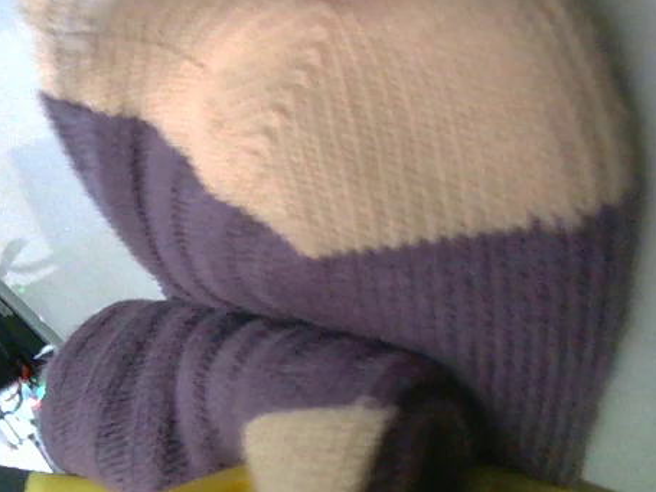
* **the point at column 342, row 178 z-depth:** 6.1 centimetres
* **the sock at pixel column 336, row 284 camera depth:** 6.8 centimetres
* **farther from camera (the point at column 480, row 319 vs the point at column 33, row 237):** The point at column 33, row 237
